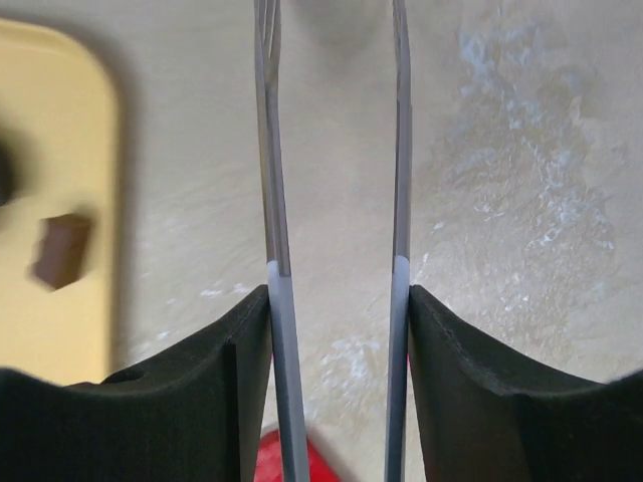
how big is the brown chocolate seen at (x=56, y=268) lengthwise 0.038 metres
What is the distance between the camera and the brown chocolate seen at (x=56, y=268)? 0.217 metres
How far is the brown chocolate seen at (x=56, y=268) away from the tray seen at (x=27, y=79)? 0.094 metres
